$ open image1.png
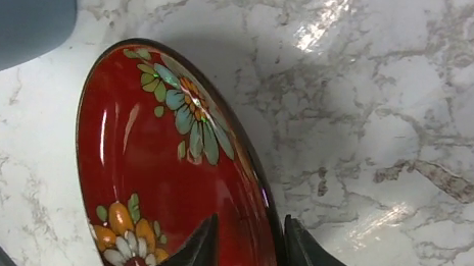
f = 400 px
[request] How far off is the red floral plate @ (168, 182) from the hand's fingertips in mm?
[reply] 67 mm
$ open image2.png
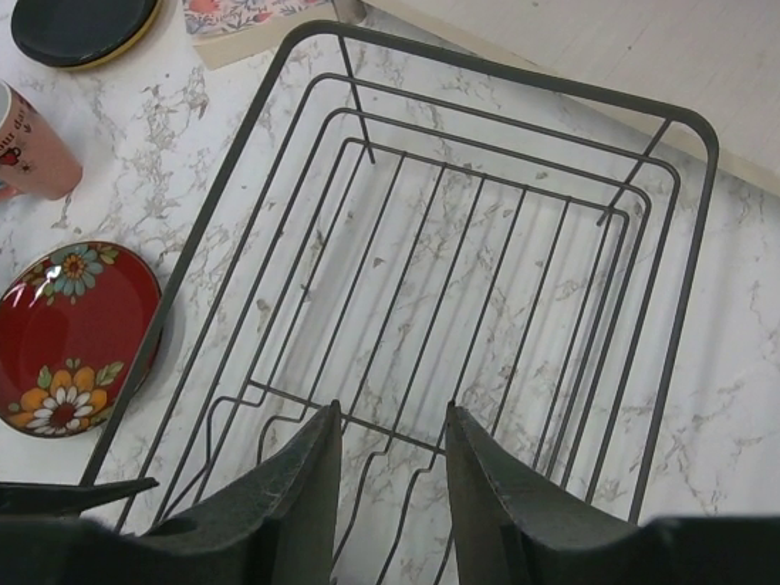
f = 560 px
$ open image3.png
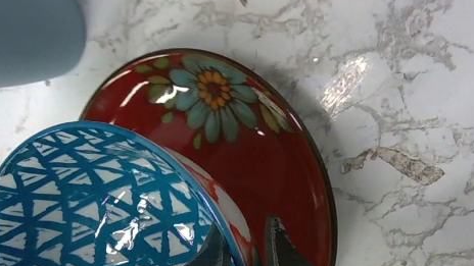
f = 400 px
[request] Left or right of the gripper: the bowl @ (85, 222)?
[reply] Left
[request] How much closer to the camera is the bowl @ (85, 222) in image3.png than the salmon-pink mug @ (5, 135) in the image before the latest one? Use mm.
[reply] 243 mm
